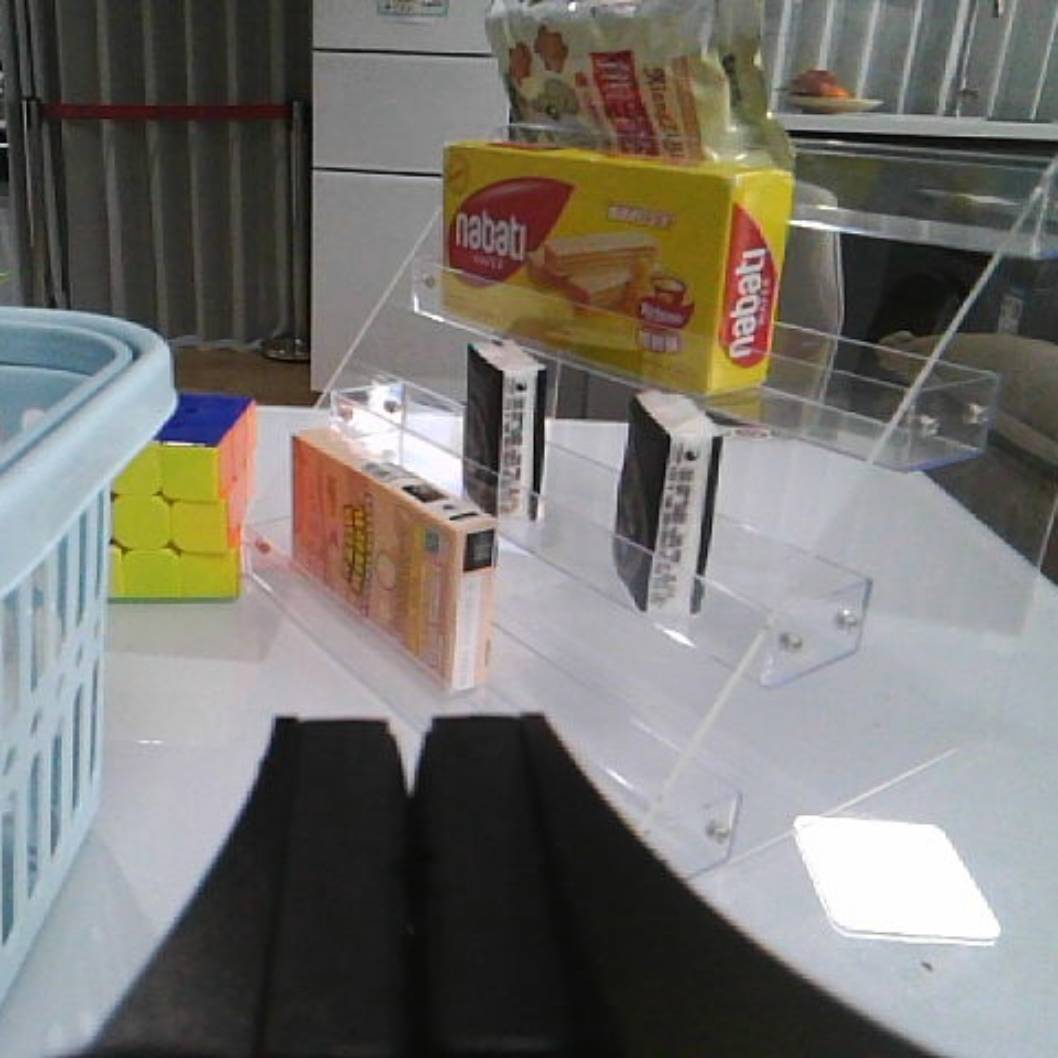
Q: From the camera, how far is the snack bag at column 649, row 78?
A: The camera is 48.7 cm from the snack bag at column 649, row 78.
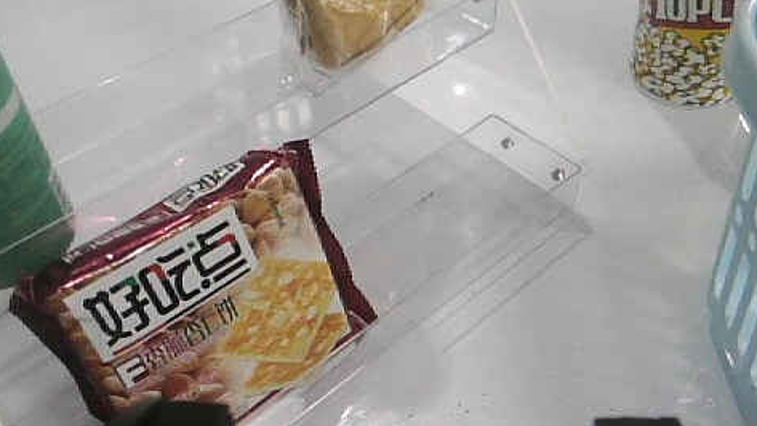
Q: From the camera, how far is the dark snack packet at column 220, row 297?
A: The camera is 36.0 cm from the dark snack packet at column 220, row 297.
